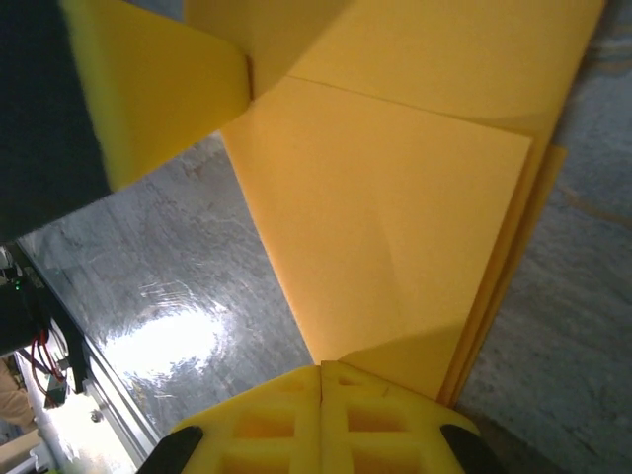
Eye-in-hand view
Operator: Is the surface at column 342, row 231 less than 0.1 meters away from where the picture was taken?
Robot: yes
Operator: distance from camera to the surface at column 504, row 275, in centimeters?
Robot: 6.4 centimeters
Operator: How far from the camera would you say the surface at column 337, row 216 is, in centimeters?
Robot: 8.5 centimeters
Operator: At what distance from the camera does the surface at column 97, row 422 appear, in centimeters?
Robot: 31.5 centimeters
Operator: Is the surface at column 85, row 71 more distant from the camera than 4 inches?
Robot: no
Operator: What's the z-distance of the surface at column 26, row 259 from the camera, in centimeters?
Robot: 38.2 centimeters
